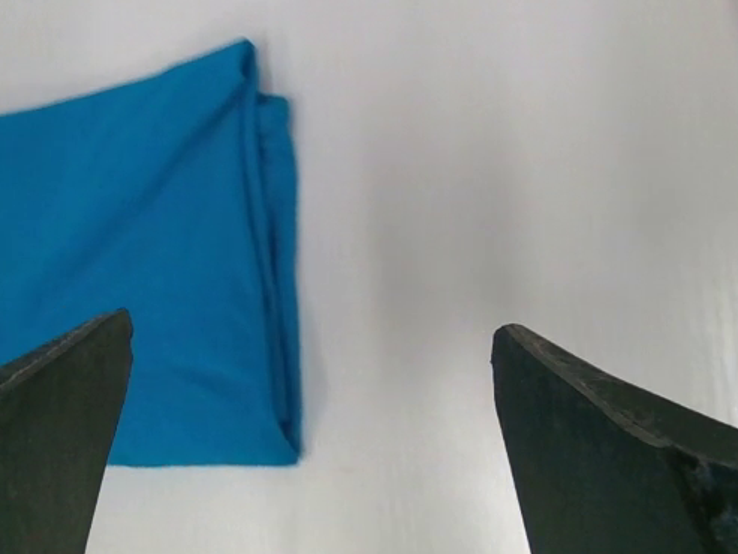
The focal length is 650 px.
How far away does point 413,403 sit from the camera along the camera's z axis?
306mm

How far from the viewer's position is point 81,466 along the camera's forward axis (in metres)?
0.118

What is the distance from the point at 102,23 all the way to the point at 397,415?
283mm

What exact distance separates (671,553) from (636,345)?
8.37 inches

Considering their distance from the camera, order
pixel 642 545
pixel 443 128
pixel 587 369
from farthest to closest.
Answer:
pixel 443 128
pixel 587 369
pixel 642 545

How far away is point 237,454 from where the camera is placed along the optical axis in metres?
0.326

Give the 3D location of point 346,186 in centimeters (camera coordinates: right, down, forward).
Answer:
(-1.2, -4.5, 32.0)

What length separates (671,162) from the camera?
27.5 centimetres

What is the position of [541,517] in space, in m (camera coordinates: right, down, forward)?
(0.031, 0.044, 0.121)

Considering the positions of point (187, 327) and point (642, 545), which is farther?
point (187, 327)

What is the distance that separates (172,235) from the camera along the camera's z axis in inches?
12.63

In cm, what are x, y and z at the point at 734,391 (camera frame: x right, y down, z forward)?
(14.3, 4.5, 26.6)

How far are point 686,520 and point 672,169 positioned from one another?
230 millimetres

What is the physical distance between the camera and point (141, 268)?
332mm

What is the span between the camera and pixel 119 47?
0.366m

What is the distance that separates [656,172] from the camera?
0.277 meters

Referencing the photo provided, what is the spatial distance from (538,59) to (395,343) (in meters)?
0.144

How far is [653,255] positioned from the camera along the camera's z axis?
0.276 meters

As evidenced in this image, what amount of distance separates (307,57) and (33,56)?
0.190 meters

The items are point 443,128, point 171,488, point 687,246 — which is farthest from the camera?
point 171,488

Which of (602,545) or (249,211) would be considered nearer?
(602,545)

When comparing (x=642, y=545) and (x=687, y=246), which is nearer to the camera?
(x=642, y=545)

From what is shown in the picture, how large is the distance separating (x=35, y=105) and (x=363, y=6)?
0.217 m
